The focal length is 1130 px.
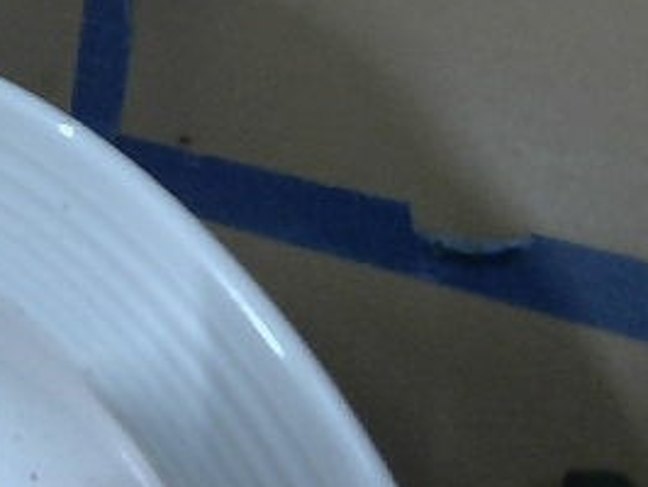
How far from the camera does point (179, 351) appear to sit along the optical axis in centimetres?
13.8

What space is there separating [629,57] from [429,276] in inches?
1.52

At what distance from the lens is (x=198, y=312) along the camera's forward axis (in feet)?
0.44

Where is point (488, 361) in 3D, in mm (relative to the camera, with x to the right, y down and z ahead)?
(21, 15, 155)

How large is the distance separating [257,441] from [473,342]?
0.04 meters

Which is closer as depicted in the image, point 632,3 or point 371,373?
point 632,3

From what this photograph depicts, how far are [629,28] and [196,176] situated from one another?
65mm

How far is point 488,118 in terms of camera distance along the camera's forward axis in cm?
14.9

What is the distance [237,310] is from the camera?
0.13 m

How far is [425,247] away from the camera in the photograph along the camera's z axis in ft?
0.51

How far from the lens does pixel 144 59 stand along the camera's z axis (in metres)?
0.17

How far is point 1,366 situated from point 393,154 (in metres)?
0.07

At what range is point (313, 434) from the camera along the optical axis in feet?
0.43

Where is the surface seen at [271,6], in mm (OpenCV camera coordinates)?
(-7, -34, 160)

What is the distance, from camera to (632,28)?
14.0cm

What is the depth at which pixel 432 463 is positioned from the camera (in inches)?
6.30

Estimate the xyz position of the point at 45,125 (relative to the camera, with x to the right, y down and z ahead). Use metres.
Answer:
(-0.035, -0.015, 0.140)

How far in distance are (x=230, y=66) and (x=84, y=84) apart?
0.090ft
